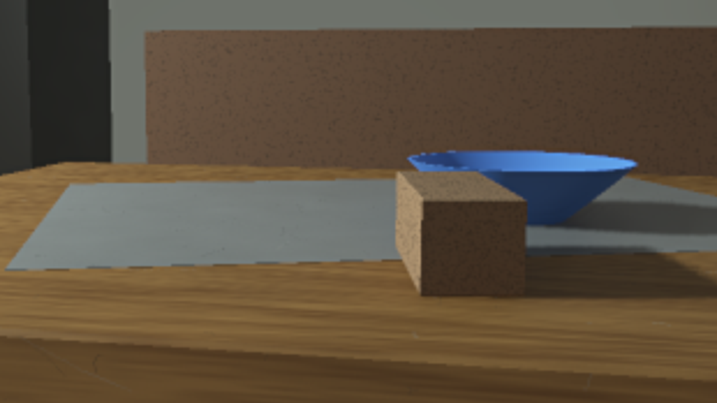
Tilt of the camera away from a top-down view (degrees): 82 degrees
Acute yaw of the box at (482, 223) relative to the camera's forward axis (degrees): 3 degrees
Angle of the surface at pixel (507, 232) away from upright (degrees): 0 degrees
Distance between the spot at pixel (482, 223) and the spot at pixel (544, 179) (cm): 14.5 cm
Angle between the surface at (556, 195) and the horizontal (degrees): 41 degrees
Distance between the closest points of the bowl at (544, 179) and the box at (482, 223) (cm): 3.9 cm
